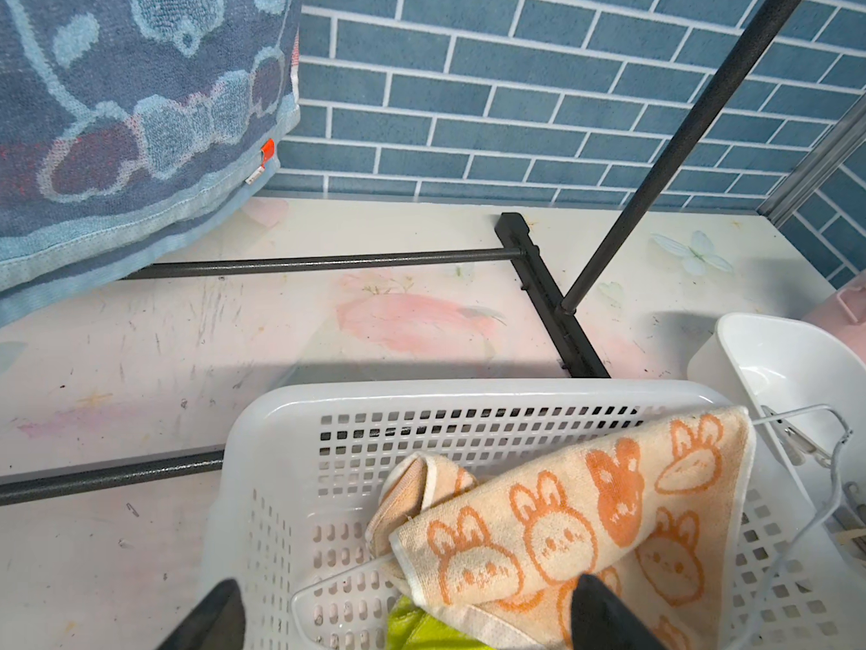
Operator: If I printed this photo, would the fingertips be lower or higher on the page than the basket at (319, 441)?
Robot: The fingertips are lower in the photo.
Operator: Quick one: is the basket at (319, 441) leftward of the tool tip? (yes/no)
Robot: Yes.
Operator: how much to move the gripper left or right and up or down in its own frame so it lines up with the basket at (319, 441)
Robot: You'd move 5.4 cm left and 8.7 cm down.
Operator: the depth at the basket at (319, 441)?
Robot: I'd estimate 26.7 cm.
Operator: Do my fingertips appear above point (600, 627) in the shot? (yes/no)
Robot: Yes.
